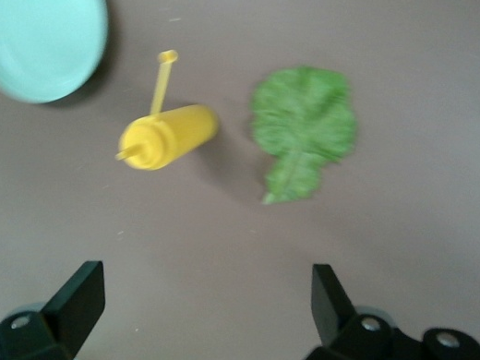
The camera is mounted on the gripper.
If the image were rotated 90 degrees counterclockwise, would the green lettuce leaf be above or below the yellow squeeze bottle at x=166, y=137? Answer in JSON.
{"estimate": "above"}
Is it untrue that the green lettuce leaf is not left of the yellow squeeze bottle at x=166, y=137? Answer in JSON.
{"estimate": "no"}
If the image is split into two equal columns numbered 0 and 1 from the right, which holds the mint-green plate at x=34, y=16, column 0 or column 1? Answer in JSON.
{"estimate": "column 1"}
